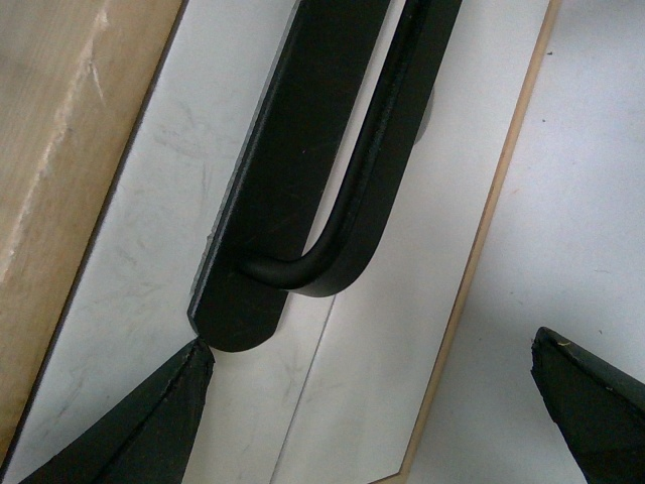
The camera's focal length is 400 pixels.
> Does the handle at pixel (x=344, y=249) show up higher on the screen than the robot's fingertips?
Yes.
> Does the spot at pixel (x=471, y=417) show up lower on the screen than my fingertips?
Yes.
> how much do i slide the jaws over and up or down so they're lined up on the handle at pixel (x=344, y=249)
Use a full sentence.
Aiming the tool tip at the handle at pixel (x=344, y=249) without moving forward requires 0.2in left and 1.1in up.
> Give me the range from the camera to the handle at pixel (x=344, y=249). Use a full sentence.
The range from the camera to the handle at pixel (x=344, y=249) is 3.2in.
